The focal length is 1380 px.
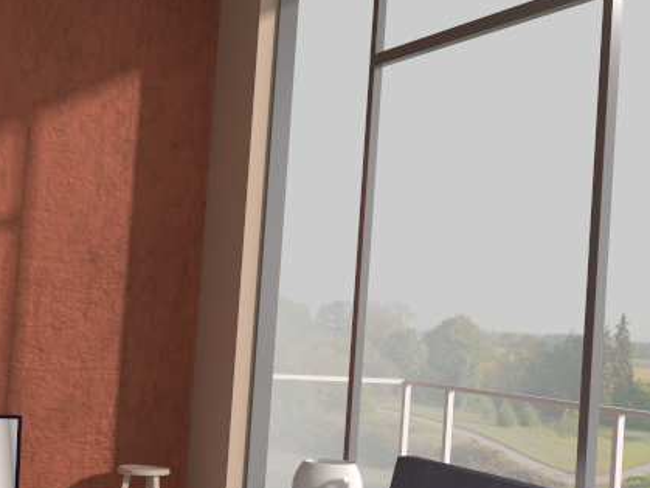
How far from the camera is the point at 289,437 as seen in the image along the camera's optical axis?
23.9 meters

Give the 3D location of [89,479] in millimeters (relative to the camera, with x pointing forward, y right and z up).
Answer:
(6641, -1103, -1114)

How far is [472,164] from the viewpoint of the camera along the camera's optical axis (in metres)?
23.3

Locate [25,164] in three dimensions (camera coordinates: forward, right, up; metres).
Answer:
(6.57, -1.37, 0.36)

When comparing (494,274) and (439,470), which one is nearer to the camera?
(439,470)

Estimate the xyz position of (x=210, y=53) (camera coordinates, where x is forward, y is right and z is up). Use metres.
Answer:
(6.93, -0.56, 0.94)

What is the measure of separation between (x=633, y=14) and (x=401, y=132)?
4424mm

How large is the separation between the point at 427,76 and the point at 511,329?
15.0ft

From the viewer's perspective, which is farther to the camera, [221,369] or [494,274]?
[494,274]

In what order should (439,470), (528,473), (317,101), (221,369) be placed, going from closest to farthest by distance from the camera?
(439,470) → (221,369) → (528,473) → (317,101)

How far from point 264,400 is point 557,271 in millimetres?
16946

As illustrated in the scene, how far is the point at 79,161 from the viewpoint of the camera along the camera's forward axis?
666 centimetres

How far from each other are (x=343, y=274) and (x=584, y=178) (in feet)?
14.6

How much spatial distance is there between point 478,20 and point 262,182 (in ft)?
6.22

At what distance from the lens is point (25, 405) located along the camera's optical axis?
6.54m

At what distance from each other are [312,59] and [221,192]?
17.8 m

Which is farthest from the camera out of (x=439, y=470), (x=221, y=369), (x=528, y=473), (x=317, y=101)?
(x=317, y=101)

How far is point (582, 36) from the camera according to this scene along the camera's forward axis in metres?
22.9

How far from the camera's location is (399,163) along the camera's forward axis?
23675 mm

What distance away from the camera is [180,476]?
6.82m

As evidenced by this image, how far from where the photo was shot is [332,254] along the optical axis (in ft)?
78.4

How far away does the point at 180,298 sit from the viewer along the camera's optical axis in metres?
6.84

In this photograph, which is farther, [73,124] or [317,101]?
[317,101]
